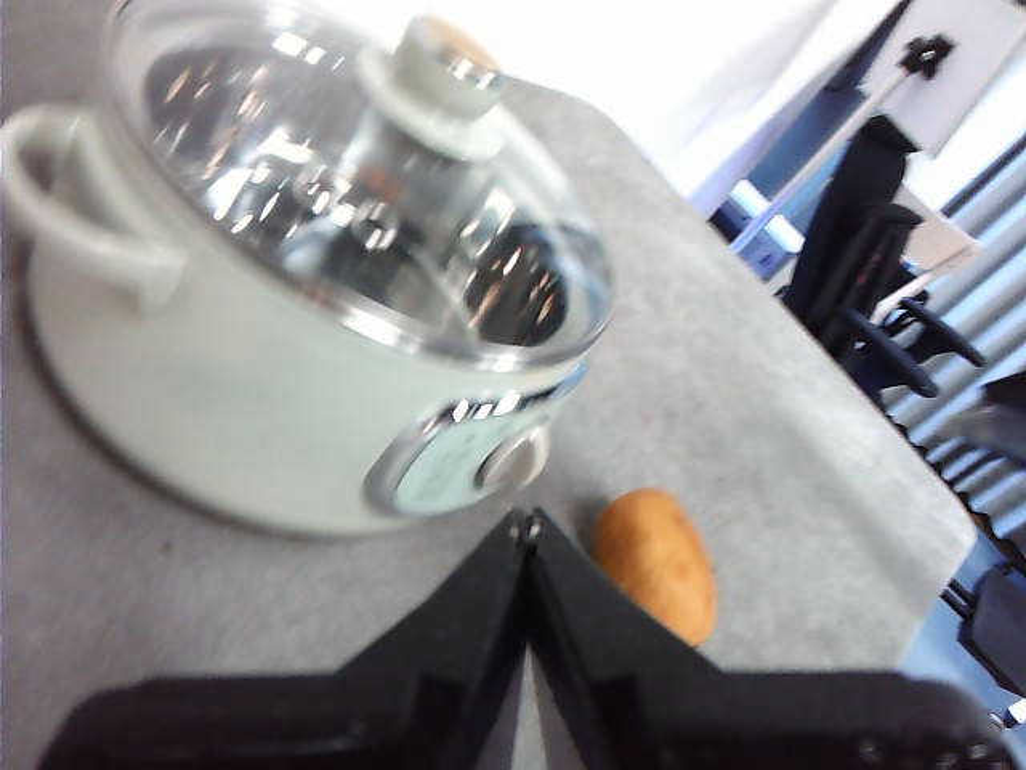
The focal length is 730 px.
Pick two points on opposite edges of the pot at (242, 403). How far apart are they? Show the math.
Actual size ~ 26.9 cm
Opposite edges: (28, 267), (609, 267)
Apparent size = 609 - 28 = 581 px
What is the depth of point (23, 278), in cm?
35.3
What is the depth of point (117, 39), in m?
0.278
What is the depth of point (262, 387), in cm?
26.4
